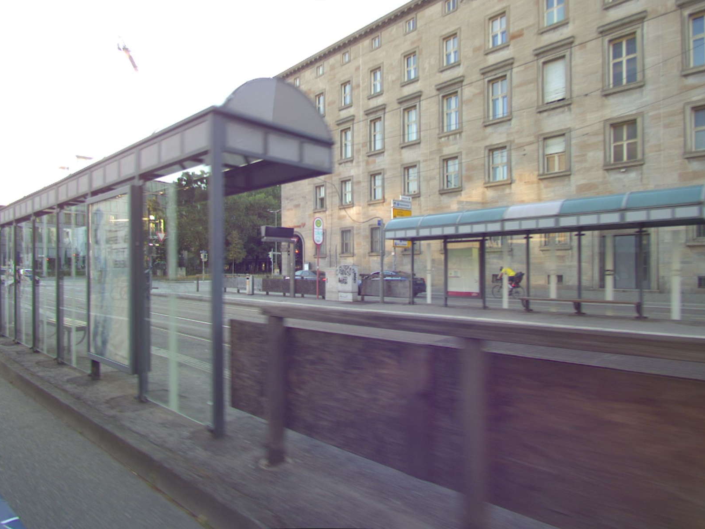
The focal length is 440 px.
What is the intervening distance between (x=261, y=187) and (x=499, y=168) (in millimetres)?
26129

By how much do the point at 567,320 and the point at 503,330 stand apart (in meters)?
2.18

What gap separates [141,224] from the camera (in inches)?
166

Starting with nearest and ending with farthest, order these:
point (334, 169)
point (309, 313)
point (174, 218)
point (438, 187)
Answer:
point (174, 218) < point (334, 169) < point (309, 313) < point (438, 187)

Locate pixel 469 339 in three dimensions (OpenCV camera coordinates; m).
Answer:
(2.47, 1.55, 9.54)

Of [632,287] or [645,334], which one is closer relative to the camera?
[645,334]

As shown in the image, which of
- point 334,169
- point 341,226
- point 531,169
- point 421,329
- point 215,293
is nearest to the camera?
point 215,293

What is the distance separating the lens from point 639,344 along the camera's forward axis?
856cm

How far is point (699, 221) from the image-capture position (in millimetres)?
10669

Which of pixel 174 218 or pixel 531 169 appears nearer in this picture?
pixel 174 218

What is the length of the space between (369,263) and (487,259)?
21796 mm

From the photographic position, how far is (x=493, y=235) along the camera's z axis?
14.1 meters

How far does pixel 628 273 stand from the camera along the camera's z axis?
2379 cm

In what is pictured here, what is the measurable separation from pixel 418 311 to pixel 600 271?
50.1 feet

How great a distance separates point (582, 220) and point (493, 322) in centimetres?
315

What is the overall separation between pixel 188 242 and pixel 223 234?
548 mm

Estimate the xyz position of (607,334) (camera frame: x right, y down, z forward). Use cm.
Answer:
(509, 136, 920)

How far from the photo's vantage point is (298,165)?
4740 mm

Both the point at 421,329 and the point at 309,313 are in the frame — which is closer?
the point at 421,329

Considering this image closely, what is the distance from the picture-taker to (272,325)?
11712mm

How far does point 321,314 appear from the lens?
14514 millimetres

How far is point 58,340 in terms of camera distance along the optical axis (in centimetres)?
838

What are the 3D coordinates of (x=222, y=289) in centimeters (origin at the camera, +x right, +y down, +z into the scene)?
(-101, 19, 336)
